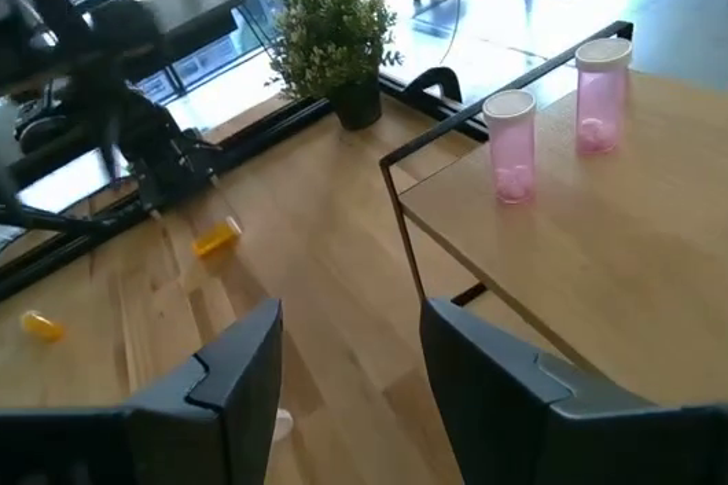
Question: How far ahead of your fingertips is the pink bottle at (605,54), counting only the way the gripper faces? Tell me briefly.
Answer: Still 6.4 in.

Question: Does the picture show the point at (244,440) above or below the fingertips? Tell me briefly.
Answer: In the picture, the point at (244,440) is below the fingertips.

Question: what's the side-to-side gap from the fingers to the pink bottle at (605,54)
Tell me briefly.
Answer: Looks like 5.6 in to the right.

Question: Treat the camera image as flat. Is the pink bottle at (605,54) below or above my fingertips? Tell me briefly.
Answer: In the camera image, the pink bottle at (605,54) is above the fingertips.

